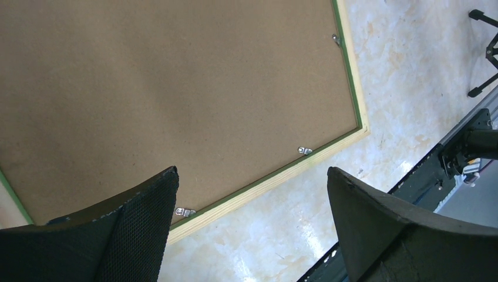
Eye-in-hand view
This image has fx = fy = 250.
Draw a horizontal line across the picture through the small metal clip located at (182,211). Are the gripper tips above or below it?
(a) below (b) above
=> b
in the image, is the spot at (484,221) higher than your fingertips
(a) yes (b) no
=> b
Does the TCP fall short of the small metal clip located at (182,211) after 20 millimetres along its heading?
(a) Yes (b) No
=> a
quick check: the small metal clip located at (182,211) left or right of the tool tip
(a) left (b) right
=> a
